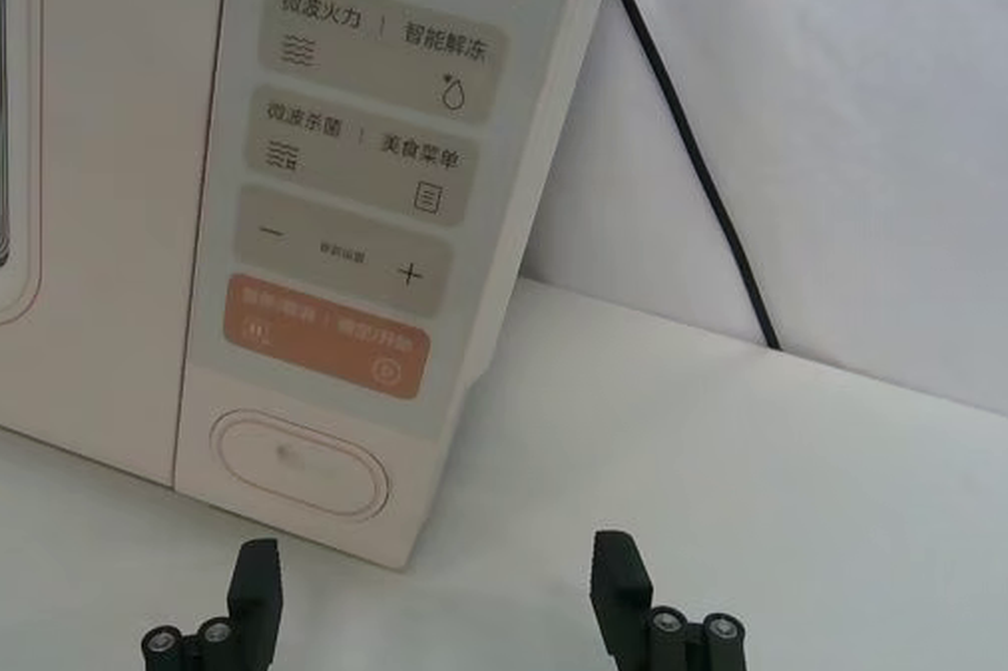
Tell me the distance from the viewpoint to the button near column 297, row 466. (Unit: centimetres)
24.1cm.

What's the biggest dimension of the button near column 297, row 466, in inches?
2.3in.

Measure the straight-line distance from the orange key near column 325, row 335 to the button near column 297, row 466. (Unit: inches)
1.9in.

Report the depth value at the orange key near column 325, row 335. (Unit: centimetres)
21.9cm.

